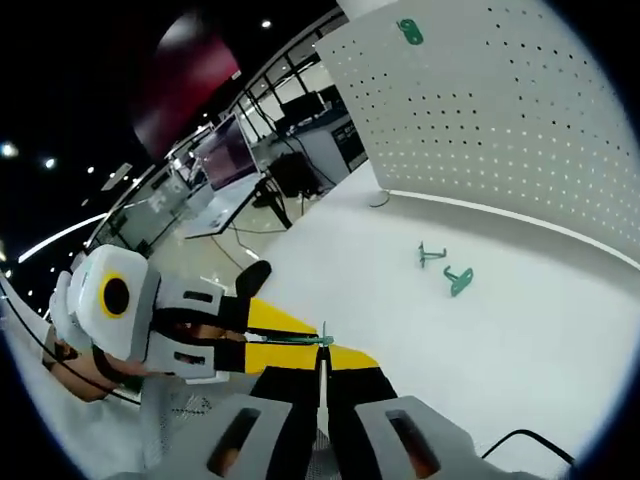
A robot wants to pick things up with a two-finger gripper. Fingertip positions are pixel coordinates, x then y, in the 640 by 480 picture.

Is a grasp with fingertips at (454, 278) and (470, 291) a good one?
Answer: Yes

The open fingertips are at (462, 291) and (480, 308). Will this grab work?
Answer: No

